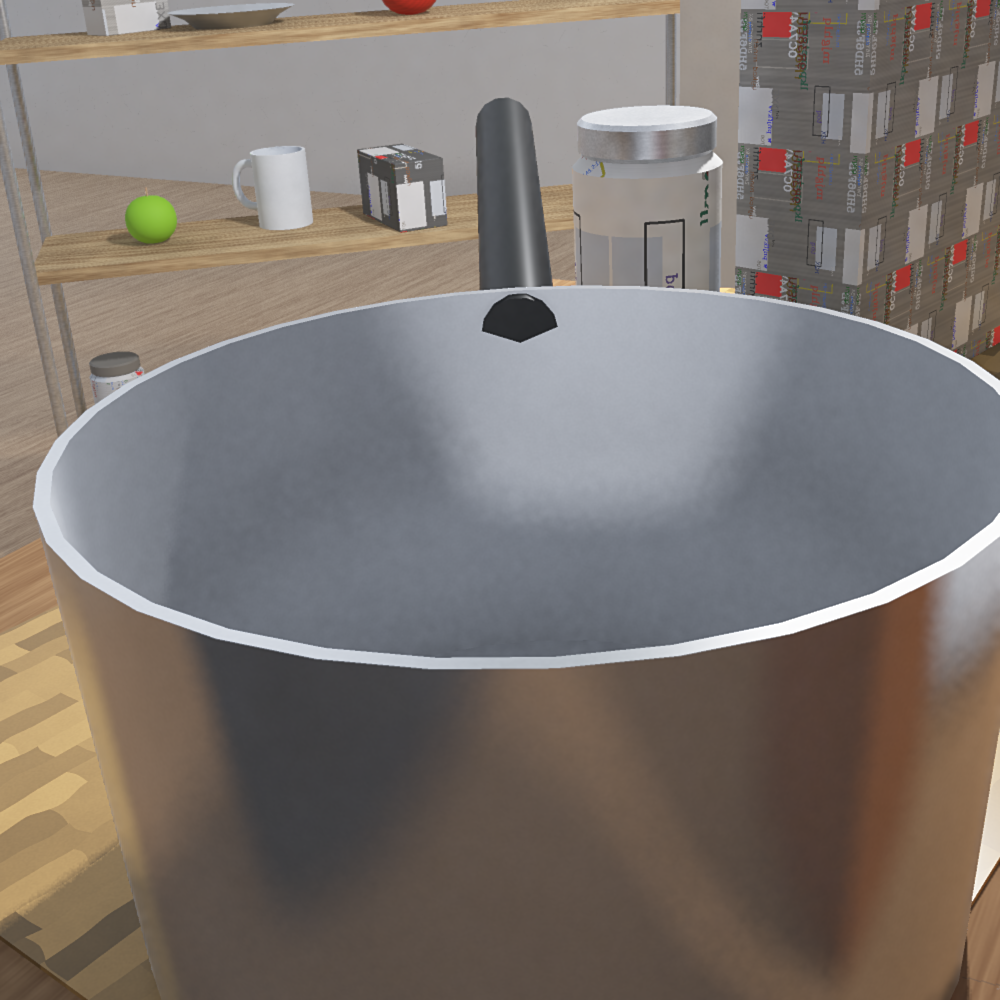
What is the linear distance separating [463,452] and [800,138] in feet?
0.783

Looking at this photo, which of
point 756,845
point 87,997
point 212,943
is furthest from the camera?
point 87,997

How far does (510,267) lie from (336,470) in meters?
0.077

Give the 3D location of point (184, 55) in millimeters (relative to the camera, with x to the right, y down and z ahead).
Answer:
(-1094, -1541, 4480)

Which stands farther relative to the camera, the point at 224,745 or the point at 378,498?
the point at 378,498

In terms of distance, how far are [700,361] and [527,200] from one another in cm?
9.8

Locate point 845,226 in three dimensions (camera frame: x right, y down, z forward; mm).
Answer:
(140, -111, 523)

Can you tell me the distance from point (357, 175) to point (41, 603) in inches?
157.03

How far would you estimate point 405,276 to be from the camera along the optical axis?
10.801ft

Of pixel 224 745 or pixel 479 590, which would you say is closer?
pixel 224 745

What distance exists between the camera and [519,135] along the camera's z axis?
46.6 centimetres

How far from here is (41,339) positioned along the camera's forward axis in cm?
148.4

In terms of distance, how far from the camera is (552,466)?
0.379 m

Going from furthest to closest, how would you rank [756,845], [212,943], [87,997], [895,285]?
[895,285]
[87,997]
[212,943]
[756,845]

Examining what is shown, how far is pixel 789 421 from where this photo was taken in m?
0.343

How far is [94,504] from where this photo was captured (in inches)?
11.14

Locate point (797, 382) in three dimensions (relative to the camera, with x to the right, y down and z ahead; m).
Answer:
(0.078, -0.031, 0.337)

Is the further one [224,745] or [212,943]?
[212,943]

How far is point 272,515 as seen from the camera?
35.1 centimetres

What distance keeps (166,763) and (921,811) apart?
0.128 m

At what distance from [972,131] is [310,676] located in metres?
0.485

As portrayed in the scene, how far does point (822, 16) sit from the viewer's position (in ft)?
1.639

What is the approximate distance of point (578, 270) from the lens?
558 millimetres
